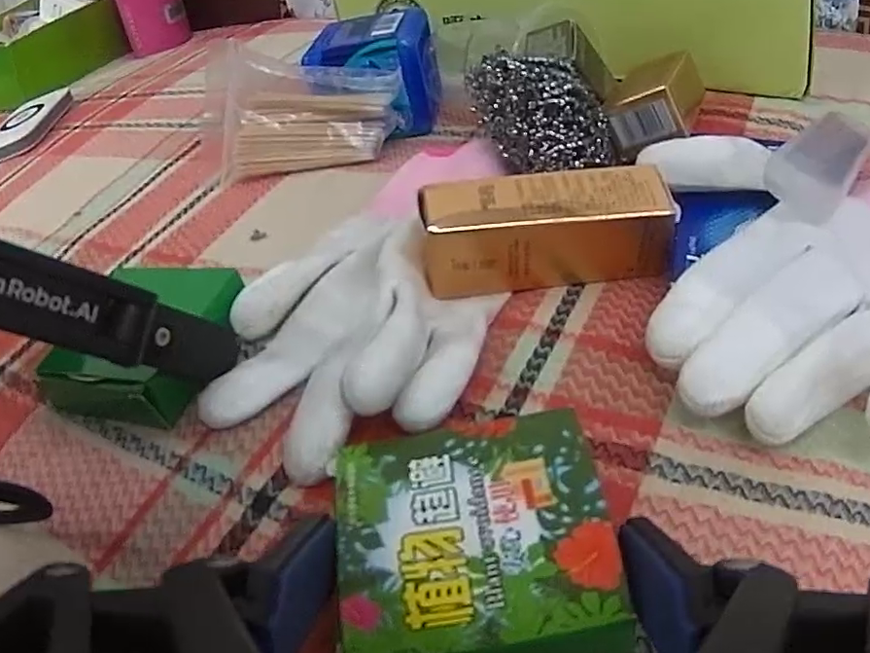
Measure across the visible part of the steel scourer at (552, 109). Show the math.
True size ≈ 4.6 cm
Opposite edges: (487, 139), (596, 90)
Size in the image = √((596 - 487)² + (139 - 90)²) = 120 px
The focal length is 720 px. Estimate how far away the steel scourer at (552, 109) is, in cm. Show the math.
Distance = focal length × true size / size in the image = 720 × 4.6 / 120 = 27.6 cm
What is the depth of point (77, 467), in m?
0.21
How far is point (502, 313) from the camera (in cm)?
23.6
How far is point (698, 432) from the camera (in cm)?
19.0
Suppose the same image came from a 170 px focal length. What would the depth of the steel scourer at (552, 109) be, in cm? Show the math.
Distance = focal length × true size / size in the image = 170 × 4.6 / 120 = 6.5 cm
